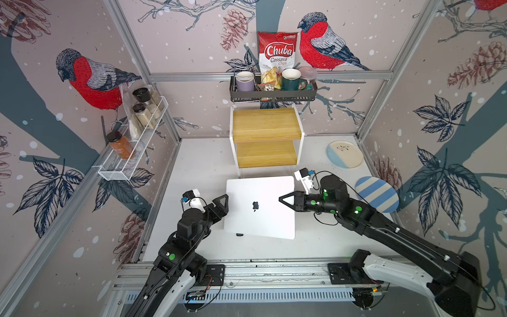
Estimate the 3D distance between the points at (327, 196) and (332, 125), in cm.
80.8
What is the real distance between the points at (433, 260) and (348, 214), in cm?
19.0
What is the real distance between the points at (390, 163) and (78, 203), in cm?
129.5
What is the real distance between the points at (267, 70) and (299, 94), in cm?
17.9
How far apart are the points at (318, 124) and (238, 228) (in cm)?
82.5
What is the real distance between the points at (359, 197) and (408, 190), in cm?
20.9
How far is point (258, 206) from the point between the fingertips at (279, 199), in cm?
9.7
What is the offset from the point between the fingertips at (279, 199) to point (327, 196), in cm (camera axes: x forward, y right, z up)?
-13.0, 12.7, 3.9
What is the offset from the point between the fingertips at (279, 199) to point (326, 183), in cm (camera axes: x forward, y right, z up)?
-13.1, 12.2, 8.0
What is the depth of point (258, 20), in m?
0.808
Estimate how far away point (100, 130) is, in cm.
69.0
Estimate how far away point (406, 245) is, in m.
0.456
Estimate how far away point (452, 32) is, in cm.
66.9
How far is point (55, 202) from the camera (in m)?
0.531
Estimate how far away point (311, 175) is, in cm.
67.5
